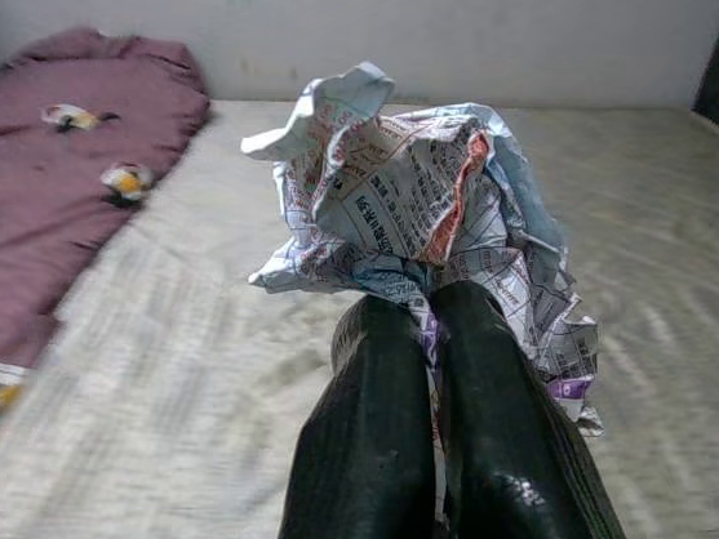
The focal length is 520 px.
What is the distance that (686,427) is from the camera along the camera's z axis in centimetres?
50.8

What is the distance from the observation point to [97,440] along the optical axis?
49.9 cm

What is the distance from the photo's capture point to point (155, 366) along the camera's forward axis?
1.891 ft

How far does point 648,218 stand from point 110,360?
2.711 feet

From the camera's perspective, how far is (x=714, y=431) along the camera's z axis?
19.82 inches

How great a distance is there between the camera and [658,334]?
62.5 cm

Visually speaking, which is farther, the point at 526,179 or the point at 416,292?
the point at 526,179

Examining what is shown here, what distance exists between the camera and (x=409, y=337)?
78mm

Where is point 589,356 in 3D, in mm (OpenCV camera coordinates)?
(55, 21, 123)

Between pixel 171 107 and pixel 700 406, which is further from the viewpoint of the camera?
pixel 171 107

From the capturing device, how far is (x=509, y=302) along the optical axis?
0.110 m

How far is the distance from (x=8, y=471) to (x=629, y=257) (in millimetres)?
794

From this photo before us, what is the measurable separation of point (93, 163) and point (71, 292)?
0.326 meters

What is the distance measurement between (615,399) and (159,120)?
964 millimetres

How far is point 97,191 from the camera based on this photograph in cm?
85.2

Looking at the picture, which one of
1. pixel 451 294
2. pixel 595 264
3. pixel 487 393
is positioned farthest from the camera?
pixel 595 264

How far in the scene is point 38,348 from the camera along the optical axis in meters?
0.591

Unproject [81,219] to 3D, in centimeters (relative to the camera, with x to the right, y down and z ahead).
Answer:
(-41.0, -7.3, 79.4)

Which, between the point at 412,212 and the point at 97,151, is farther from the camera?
the point at 97,151

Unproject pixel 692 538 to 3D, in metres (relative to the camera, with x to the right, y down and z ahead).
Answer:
(0.270, 0.218, 0.413)

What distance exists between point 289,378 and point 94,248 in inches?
15.26

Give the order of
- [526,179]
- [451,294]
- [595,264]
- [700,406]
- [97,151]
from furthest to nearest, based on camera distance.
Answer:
[97,151]
[595,264]
[700,406]
[526,179]
[451,294]

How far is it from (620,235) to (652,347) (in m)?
0.268
